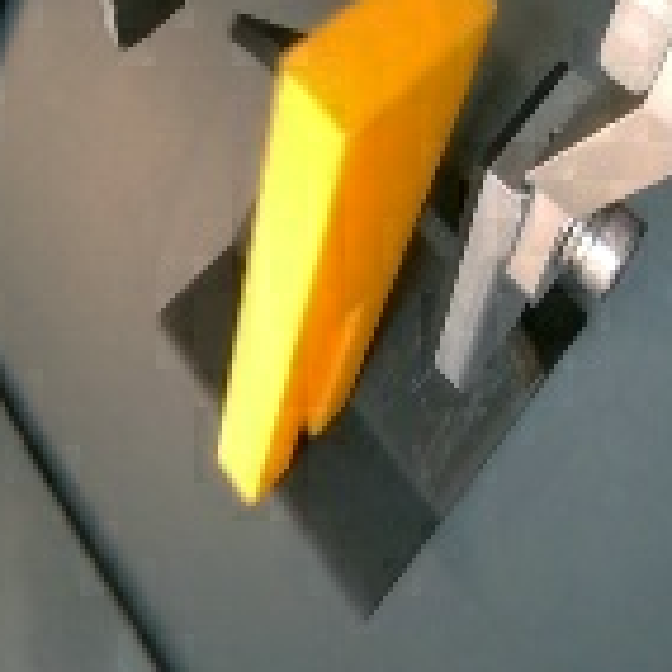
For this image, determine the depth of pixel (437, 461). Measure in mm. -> roughly 283 mm
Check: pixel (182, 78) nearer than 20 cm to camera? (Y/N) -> N
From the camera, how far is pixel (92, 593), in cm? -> roughly 36.0 cm
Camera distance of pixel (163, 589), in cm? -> roughly 35.8 cm
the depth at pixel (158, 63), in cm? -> roughly 32.4 cm
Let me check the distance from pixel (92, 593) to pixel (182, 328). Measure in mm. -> roughly 133 mm
